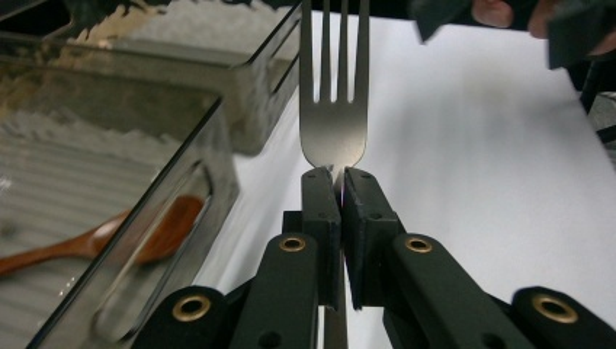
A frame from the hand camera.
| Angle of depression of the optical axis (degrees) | 49 |
